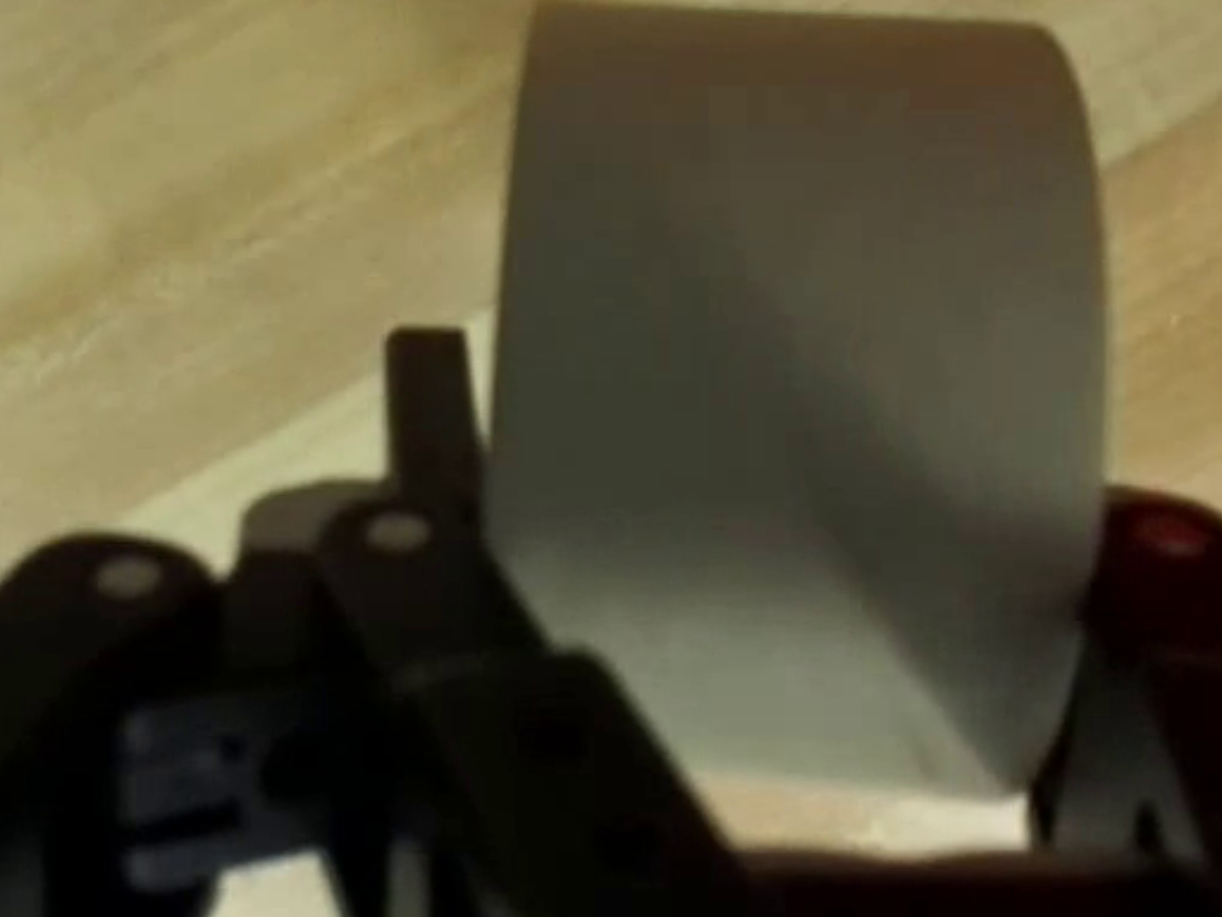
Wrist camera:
<question>If the tape were slid straight up to the top edge of the photo, would it still be in the right half?</question>
<answer>Yes</answer>
<question>Which side of the tape do I nudge, left or right, so it ends up farther from the middle of the image?</question>
<answer>Left</answer>
